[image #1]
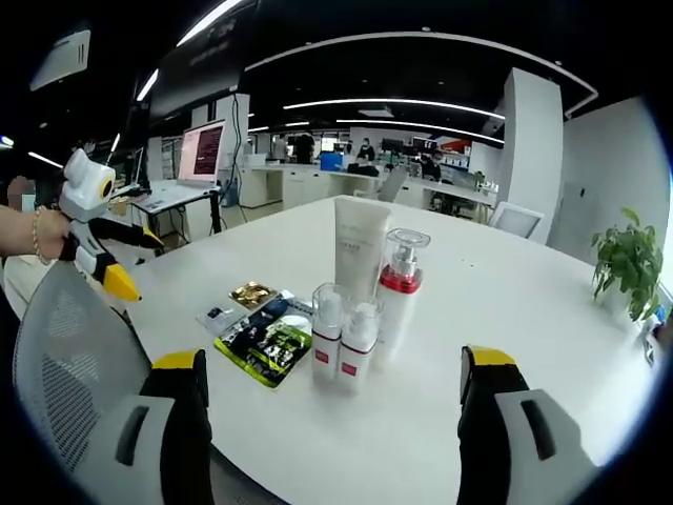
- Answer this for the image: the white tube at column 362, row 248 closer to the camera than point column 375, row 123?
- Yes
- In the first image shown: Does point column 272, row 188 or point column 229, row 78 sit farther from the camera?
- Point column 272, row 188
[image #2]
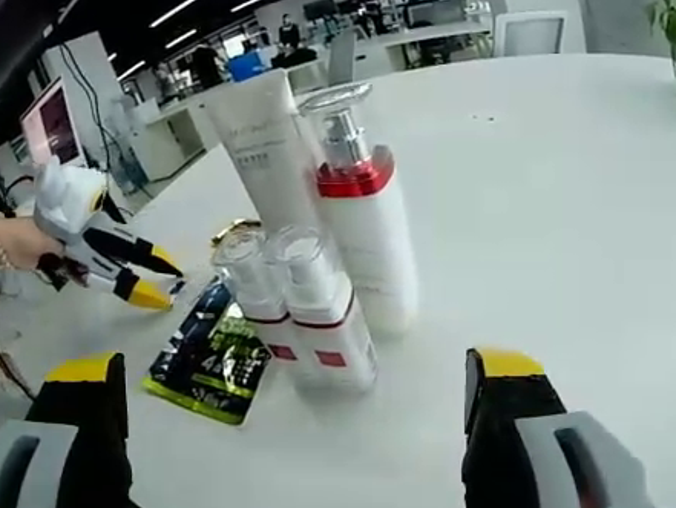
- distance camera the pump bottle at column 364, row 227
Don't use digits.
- Seven inches
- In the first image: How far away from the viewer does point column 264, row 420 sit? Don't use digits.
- Seven inches
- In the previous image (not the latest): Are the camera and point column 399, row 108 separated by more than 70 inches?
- Yes
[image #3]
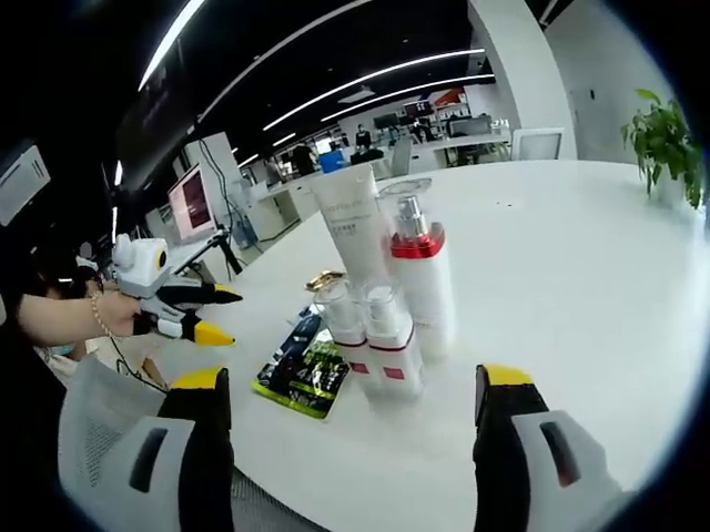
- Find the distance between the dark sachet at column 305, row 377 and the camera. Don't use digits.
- Ten inches
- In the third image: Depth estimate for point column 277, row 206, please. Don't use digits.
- One hundred forty-seven inches
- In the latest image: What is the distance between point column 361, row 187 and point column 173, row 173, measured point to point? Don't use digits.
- Two hundred sixteen inches
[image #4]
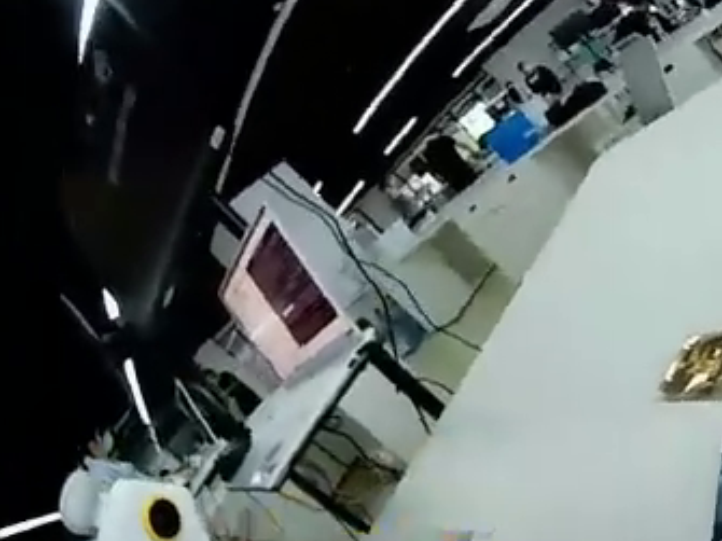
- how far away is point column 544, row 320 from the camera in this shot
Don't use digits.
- Twenty-one inches
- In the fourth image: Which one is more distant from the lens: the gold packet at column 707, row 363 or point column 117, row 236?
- Point column 117, row 236
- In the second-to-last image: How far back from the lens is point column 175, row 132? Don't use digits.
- Seventeen inches
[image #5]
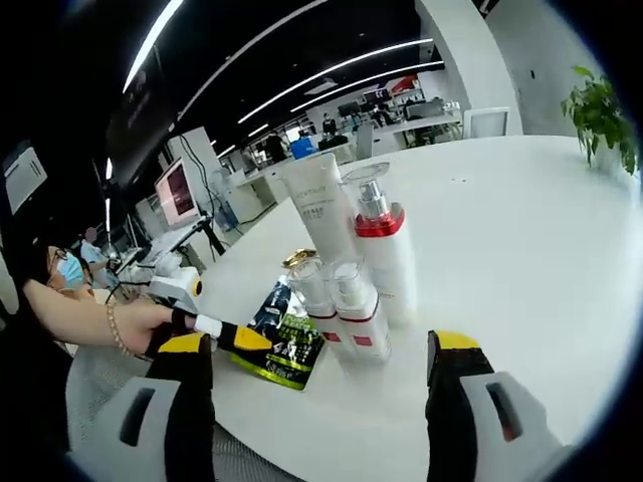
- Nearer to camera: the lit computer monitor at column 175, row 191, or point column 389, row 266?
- Point column 389, row 266
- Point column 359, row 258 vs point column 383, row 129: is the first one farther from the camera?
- No
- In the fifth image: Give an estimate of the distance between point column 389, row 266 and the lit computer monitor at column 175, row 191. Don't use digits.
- Thirty-three inches
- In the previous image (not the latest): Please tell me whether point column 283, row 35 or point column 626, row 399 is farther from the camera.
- Point column 283, row 35
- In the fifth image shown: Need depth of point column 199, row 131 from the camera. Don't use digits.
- One hundred fifty inches
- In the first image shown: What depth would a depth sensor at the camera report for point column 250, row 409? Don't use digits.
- Seven inches
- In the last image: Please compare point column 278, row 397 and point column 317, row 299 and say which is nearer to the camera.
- Point column 317, row 299
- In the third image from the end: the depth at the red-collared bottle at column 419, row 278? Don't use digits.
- Seven inches
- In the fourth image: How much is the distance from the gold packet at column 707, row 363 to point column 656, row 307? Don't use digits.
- Five inches
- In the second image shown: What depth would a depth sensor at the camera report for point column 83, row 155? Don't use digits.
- Twenty inches
